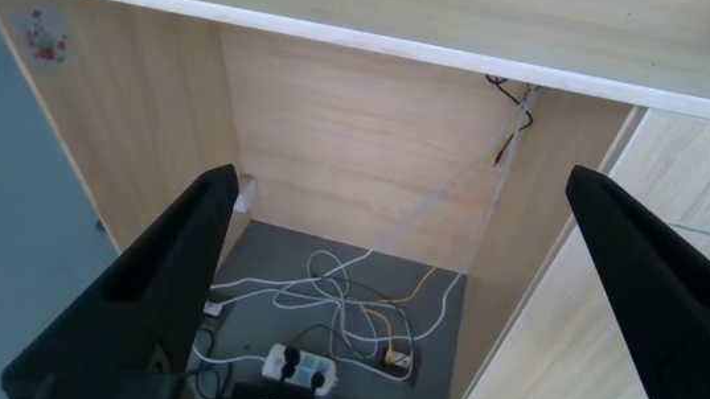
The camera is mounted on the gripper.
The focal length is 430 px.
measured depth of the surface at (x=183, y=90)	95.0 cm
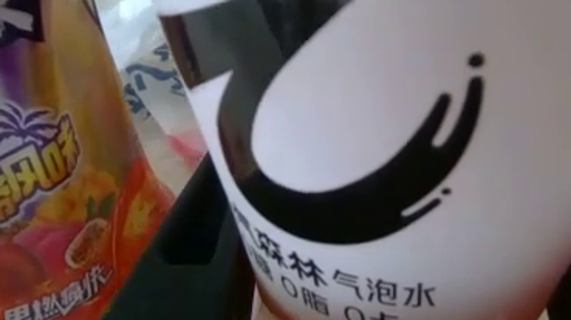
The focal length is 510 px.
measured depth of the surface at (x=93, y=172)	13.5 cm
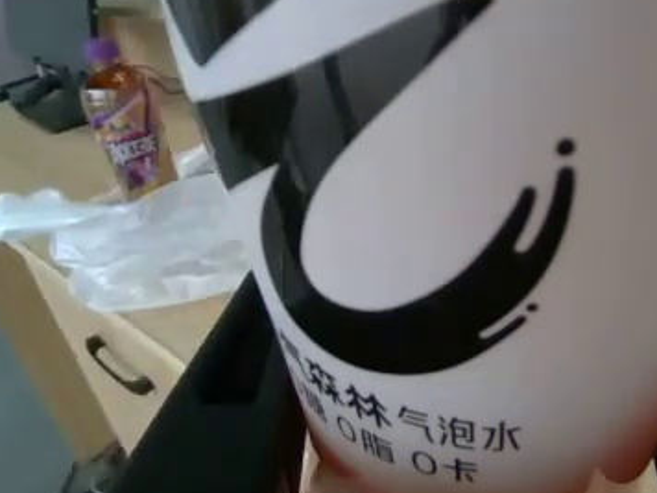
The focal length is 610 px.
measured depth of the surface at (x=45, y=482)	171.8 cm
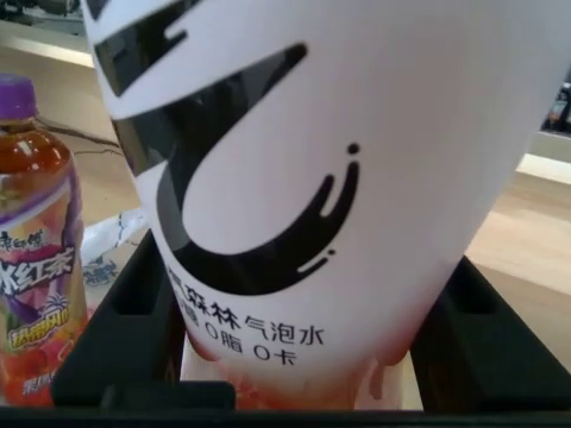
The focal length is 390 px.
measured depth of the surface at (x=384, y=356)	8.2 cm
